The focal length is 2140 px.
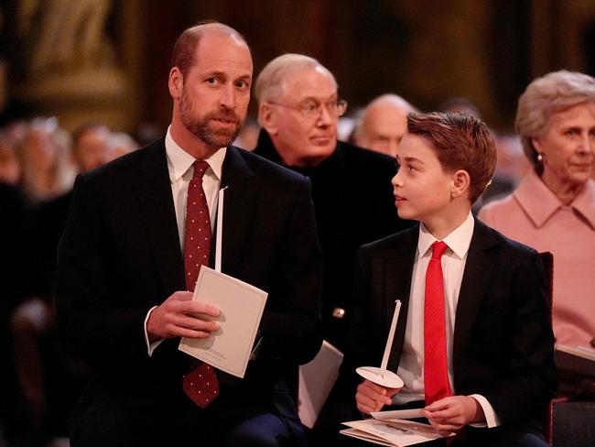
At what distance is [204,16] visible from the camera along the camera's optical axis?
28.0 m

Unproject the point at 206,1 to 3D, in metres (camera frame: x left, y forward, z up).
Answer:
(1.19, 28.00, 2.90)

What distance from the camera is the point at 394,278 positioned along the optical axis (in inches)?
287

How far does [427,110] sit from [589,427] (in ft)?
67.7

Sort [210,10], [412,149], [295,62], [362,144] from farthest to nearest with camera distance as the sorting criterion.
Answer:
1. [210,10]
2. [362,144]
3. [295,62]
4. [412,149]

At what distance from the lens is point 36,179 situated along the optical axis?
1753 centimetres

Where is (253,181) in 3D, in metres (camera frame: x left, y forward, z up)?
(0.15, 7.46, 0.14)

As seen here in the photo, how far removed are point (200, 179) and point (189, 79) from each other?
0.35 metres

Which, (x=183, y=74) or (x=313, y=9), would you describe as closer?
(x=183, y=74)

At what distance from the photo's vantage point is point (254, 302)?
641cm

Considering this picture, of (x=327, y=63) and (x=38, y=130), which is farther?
(x=327, y=63)

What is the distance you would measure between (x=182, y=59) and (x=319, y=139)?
2.26m

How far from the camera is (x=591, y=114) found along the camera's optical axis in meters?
8.95

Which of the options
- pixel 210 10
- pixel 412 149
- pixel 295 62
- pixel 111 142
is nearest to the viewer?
pixel 412 149

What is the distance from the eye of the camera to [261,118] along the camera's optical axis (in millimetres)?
10094

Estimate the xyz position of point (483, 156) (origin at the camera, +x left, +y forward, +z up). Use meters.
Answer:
(-0.64, 7.32, 0.23)

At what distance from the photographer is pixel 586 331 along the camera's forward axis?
28.3ft

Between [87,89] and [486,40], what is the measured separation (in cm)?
536

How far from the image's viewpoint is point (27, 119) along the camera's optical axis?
1075 inches

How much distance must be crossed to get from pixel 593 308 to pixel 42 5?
20228 millimetres

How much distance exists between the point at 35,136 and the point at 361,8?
1077cm

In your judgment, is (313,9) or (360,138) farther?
(313,9)

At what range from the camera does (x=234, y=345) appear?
6531mm
